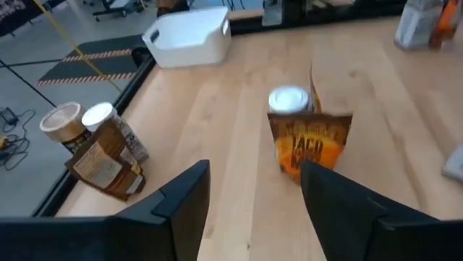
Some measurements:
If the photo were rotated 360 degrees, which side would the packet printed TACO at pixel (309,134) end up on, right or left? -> right
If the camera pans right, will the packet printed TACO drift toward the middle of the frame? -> yes
